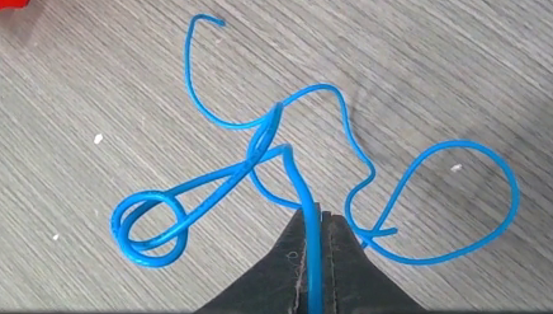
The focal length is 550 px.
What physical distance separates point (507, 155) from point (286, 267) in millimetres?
120

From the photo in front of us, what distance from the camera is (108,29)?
269 millimetres

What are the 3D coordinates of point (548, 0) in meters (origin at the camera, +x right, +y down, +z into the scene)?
(0.092, -0.053, 0.177)

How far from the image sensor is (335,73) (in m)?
0.22

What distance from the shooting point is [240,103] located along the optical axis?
0.784 ft

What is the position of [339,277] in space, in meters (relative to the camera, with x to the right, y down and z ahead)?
(0.011, 0.021, 0.095)

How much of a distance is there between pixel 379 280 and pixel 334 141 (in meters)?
0.13

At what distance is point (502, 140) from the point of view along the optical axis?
189 mm

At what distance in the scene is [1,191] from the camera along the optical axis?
0.32m

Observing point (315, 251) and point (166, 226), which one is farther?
point (166, 226)

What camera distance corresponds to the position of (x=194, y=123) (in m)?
0.25

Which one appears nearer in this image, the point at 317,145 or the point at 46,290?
the point at 317,145

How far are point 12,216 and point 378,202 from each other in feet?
0.69

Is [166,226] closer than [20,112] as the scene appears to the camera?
Yes

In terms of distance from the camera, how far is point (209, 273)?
0.26 metres

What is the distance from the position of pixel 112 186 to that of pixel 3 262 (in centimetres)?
9.6

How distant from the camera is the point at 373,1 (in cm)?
20.6
